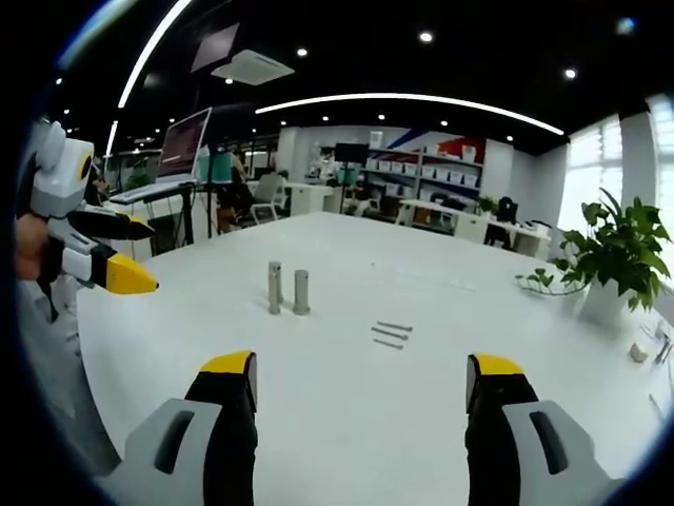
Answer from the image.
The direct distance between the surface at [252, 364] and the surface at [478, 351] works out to twenty-nine centimetres.
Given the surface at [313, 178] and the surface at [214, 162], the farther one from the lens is the surface at [313, 178].
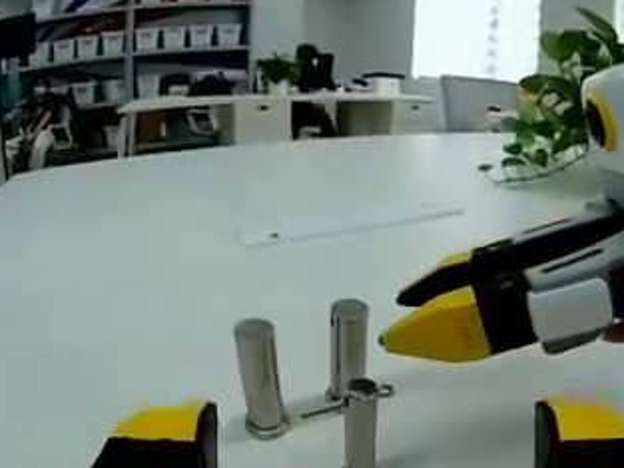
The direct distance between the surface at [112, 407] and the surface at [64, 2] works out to five hundred eighty-seven centimetres.
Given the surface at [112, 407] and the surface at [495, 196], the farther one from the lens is the surface at [495, 196].
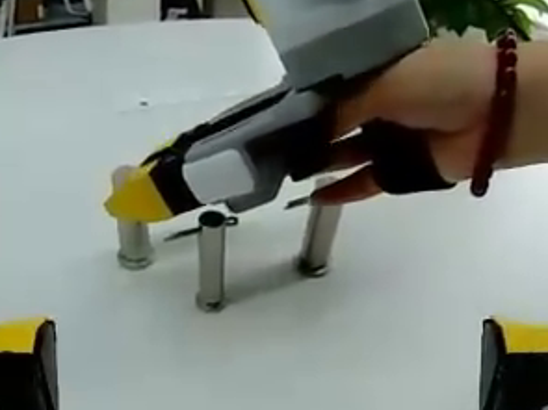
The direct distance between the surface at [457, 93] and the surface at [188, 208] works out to thirteen centimetres.
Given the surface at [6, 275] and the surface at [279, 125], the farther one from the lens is the surface at [6, 275].
